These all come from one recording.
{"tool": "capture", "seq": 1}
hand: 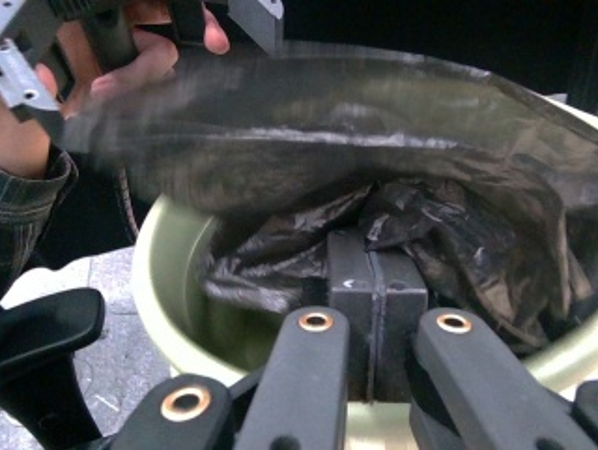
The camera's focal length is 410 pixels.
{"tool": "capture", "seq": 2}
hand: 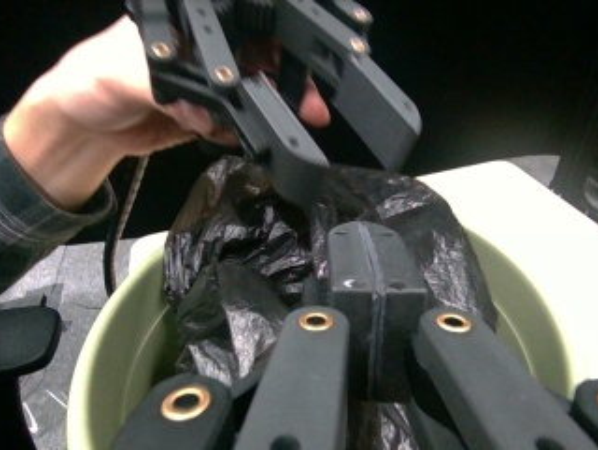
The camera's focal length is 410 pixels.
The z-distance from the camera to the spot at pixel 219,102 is 13.3 cm.
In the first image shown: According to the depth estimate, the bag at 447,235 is 10.2 cm from the camera.
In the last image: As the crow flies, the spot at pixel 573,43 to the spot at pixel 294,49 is 154.3 cm.
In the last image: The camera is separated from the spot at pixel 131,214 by 133.1 cm.
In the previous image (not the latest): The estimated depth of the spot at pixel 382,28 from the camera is 120.4 cm.
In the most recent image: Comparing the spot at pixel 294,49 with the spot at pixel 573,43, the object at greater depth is the spot at pixel 573,43.
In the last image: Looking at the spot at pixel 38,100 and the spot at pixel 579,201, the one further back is the spot at pixel 579,201.
